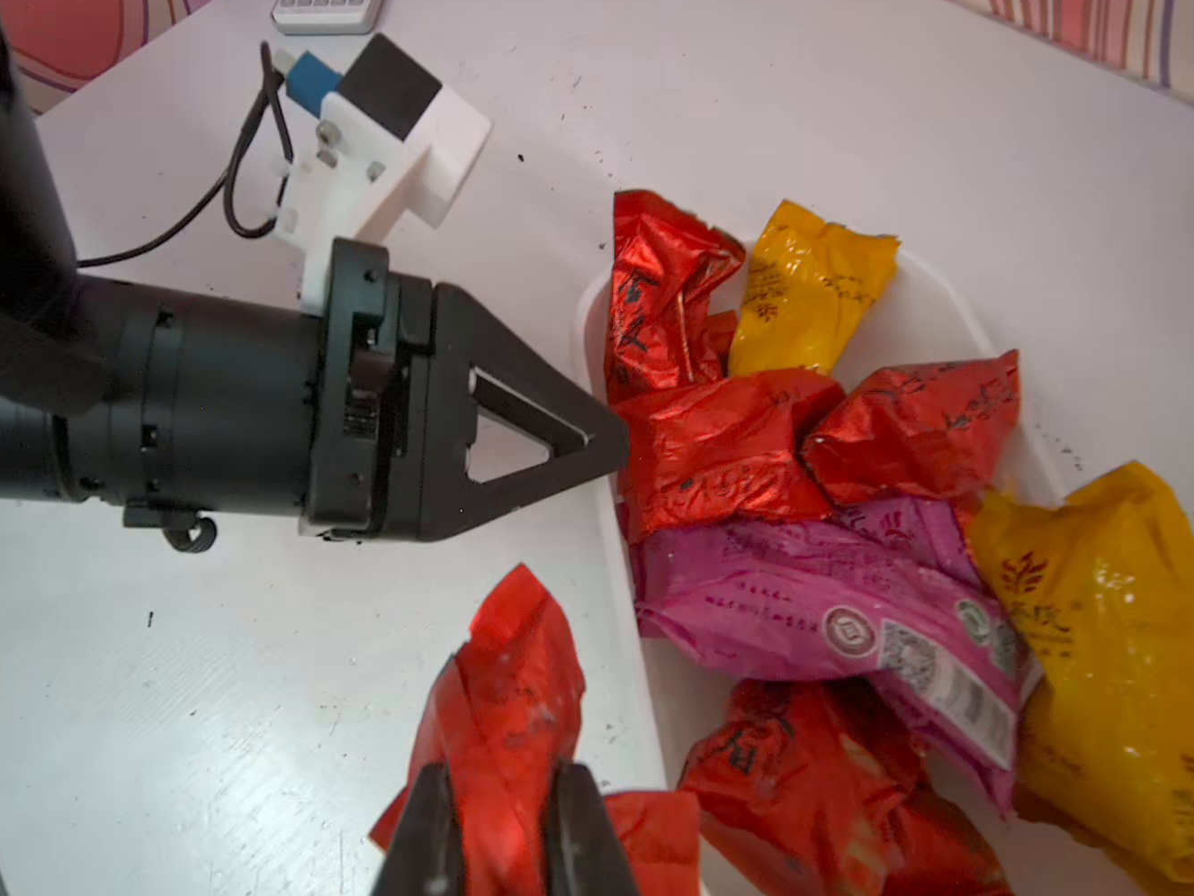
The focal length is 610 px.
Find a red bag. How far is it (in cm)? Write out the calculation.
Location: (920, 428)
Endpoints: (803, 448), (1017, 420)
Size in pixels = √((1017 - 803)² + (448 - 420)²) = 216 px
True size ≈ 7.3 cm
Depth = focal length × true size / size in pixels = 610 × 7.3 / 216 = 20.6 cm
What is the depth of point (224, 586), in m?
0.298
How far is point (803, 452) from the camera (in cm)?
22.1
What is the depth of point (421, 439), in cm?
16.5
